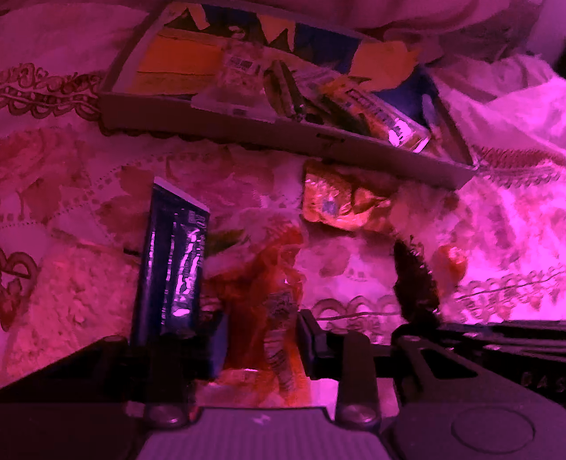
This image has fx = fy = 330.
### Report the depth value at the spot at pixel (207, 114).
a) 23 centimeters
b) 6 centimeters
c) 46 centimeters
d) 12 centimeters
a

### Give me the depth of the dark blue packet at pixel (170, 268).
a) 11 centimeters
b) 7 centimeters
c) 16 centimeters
c

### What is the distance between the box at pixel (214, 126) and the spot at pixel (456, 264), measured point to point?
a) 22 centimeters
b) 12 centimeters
a

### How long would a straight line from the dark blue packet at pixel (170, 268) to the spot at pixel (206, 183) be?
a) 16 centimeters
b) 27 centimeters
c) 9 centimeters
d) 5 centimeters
c

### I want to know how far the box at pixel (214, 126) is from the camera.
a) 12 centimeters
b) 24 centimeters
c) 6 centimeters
b

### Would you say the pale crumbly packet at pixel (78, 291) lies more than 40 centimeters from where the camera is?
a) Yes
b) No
b

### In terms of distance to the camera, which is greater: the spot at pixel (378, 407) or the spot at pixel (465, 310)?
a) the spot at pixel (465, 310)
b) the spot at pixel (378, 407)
a

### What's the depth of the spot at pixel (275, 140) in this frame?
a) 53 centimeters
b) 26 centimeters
b

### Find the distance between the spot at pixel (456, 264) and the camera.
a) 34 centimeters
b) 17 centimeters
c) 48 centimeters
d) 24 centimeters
d

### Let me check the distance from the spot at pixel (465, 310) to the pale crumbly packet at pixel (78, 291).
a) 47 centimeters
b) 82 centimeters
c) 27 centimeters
c

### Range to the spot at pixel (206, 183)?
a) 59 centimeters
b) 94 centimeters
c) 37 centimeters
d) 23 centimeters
d

